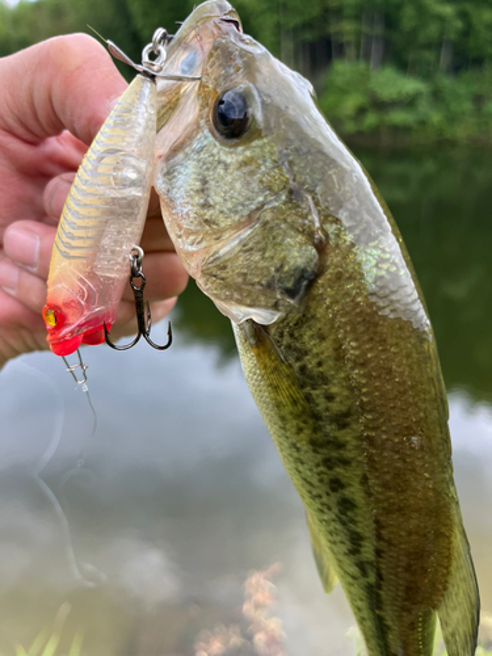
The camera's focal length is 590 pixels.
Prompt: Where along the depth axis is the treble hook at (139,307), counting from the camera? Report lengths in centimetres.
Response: I'd say 13.1 centimetres.

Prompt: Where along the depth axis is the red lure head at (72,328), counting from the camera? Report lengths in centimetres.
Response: I'd say 12.8 centimetres.

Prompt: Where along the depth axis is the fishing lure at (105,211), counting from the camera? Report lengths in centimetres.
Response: I'd say 12.4 centimetres.

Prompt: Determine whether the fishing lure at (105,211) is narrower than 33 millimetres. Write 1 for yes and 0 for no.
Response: 1

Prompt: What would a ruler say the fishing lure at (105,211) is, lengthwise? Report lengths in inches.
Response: It's 2.9 inches long.

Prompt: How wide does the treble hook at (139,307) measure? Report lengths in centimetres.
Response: Looks like 1.5 centimetres.

